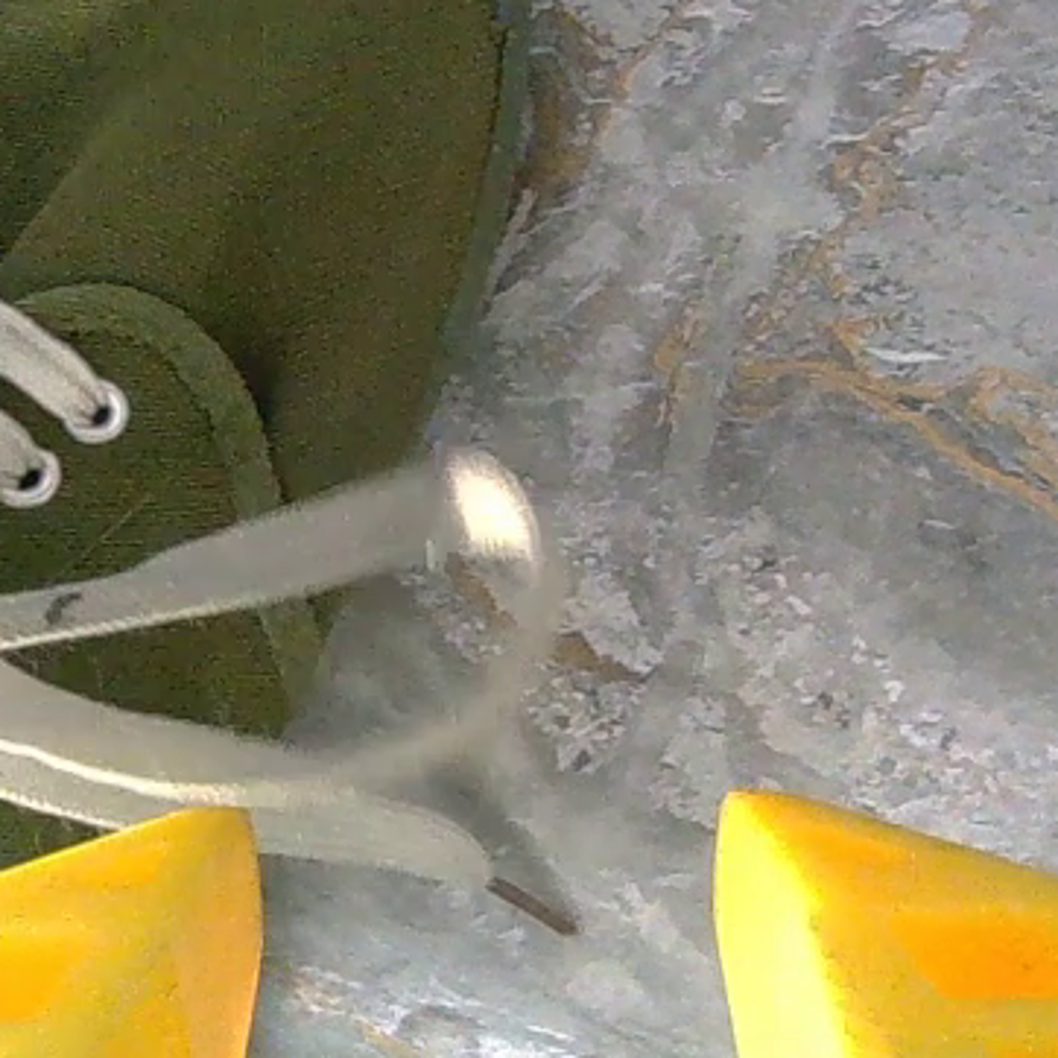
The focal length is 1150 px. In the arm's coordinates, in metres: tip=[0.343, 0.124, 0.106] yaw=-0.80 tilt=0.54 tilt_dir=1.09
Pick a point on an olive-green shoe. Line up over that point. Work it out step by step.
Olive-green shoe: pixel (211, 159)
Where the gripper would land: (591, 683)
Error right in the image ≈ -0.044 m
Error up in the image ≈ 0.075 m
Image right, in the arm's axes = (cos(yaw), sin(yaw)) = (cos(-0.80), sin(-0.80)) = (0.697, -0.717)
Image up, in the arm's axes = (-sin(yaw), cos(yaw)) = (0.717, 0.697)
Move = error right × image right + error up × image up = -0.044 × (0.697, -0.717) + 0.075 × (0.717, 0.697) = (0.023, 0.084) m
Target = tip + move = (0.343, 0.124) + (0.023, 0.084) = (0.366, 0.208) m
Length of the move = √(0.023² + 0.084²) = 0.087 m
Lined up already (within 0.02 m)? 0.087 ≥ 0.02, so no
